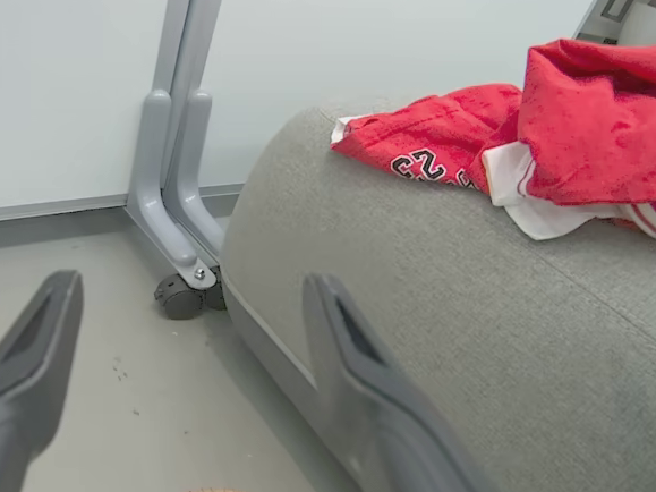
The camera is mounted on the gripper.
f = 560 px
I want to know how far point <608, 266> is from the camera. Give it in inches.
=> 16.7 inches
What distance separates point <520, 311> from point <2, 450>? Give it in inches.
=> 15.5 inches
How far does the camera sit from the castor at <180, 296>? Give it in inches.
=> 26.8 inches
